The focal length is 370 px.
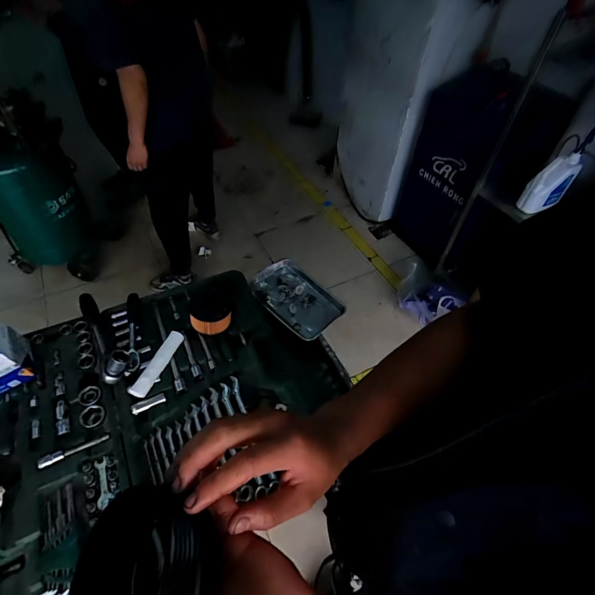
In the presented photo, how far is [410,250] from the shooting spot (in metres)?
2.25

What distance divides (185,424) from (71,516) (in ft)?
0.70

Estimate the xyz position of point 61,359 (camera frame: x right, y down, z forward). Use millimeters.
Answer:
(-484, 127, 754)

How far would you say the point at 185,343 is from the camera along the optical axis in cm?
79.3

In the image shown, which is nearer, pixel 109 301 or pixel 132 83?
pixel 132 83

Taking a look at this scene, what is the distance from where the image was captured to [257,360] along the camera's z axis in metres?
0.79

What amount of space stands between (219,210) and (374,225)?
1.02 meters

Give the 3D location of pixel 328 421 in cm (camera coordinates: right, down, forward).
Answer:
(3.1, 12.4, 37.0)

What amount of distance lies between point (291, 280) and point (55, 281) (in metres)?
1.86

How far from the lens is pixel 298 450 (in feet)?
0.96

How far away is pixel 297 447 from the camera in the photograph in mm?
293

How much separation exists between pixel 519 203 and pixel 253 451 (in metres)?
1.61

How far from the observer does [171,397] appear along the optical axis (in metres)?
0.72

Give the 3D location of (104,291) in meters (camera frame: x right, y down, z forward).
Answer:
(-1.048, -0.030, 1.994)

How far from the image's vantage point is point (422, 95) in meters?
1.88

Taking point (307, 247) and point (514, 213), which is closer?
point (514, 213)

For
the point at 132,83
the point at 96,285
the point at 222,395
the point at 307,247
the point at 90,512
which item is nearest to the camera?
the point at 90,512

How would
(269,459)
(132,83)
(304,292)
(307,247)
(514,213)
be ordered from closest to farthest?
(269,459) < (304,292) < (132,83) < (514,213) < (307,247)

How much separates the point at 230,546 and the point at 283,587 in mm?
54

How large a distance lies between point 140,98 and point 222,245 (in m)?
1.13

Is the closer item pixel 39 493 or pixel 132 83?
pixel 39 493

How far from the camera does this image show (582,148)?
1345 mm

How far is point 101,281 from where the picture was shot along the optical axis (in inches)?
78.72
